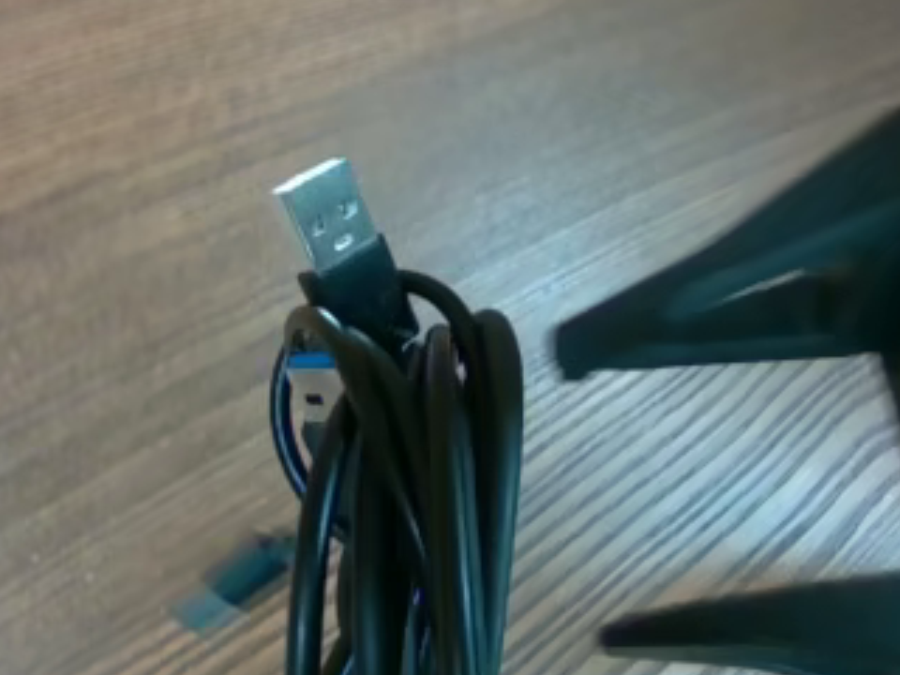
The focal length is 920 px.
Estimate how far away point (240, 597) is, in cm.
27.4
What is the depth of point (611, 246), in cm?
36.7
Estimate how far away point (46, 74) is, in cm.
27.1
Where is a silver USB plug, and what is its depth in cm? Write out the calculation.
Pixel: (322, 201)
Edges: (307, 170), (351, 254)
Span in pixels = √((351 − 307)² + (254 − 170)²) = 95 px
Physical span ≈ 1.3 cm
Depth = focal length × physical span / span in pixels = 920 × 1.3 / 95 = 12.6 cm
